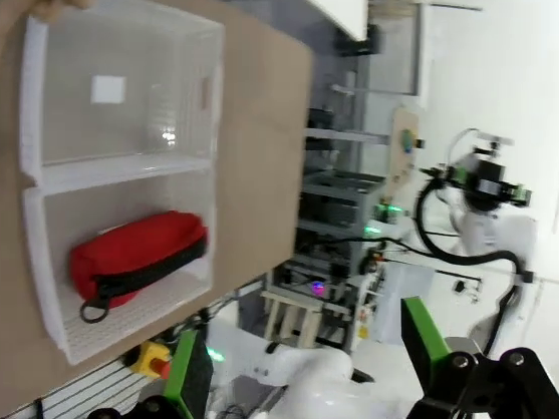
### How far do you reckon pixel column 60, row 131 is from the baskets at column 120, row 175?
0.098 meters

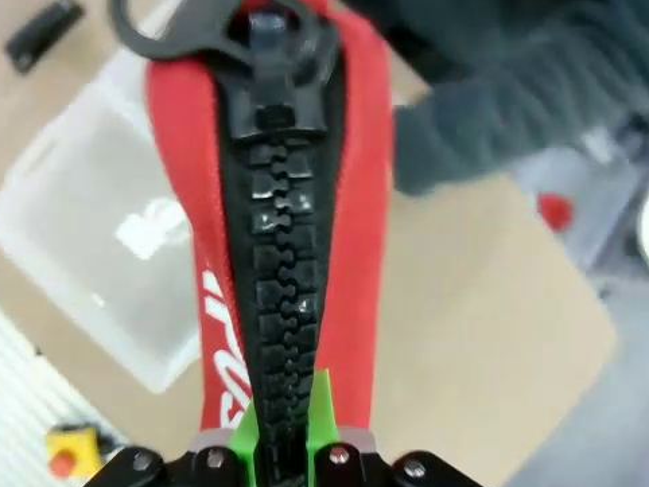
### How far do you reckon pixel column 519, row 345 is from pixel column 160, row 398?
0.492 meters

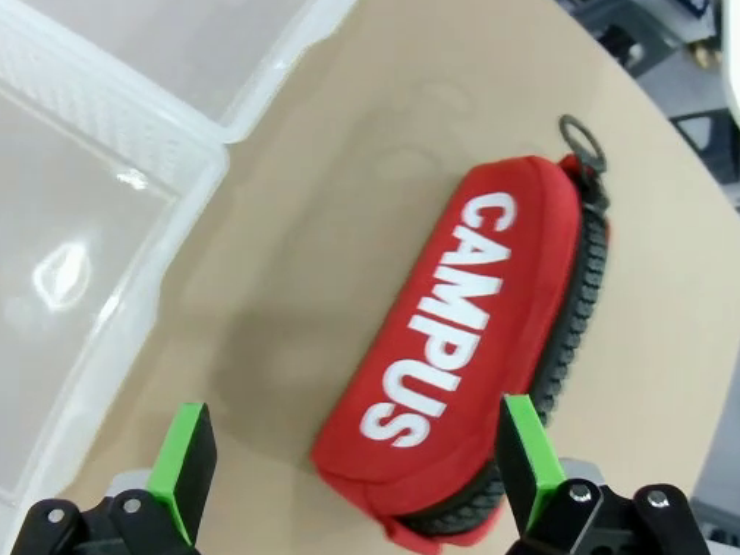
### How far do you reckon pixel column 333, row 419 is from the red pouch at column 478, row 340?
0.086 meters

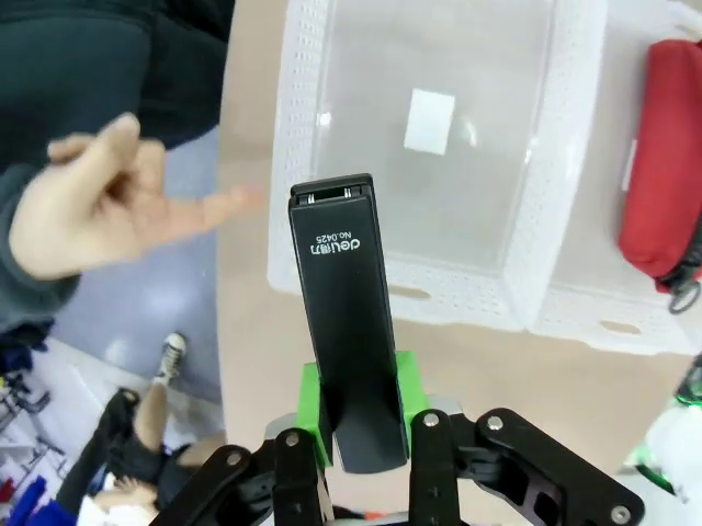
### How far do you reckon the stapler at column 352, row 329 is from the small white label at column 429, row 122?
0.241 meters

